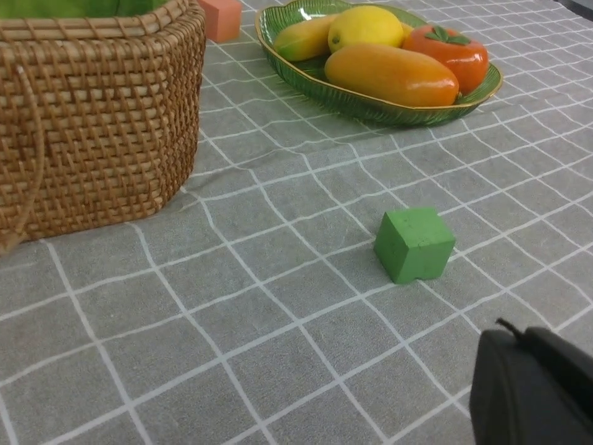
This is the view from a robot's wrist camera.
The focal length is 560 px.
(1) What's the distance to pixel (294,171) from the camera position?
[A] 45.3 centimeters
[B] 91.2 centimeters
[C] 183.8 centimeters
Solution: [A] 45.3 centimeters
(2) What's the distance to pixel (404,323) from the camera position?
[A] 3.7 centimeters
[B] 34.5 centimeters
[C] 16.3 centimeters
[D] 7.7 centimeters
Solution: [B] 34.5 centimeters
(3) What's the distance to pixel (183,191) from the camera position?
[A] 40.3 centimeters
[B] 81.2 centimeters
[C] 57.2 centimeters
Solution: [A] 40.3 centimeters
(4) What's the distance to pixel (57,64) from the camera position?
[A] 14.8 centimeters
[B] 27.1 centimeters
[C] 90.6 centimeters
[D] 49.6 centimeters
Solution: [B] 27.1 centimeters
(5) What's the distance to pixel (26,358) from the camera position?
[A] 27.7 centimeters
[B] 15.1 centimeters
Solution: [A] 27.7 centimeters
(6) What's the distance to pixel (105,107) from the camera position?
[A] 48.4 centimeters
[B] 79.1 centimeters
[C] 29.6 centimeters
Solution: [C] 29.6 centimeters
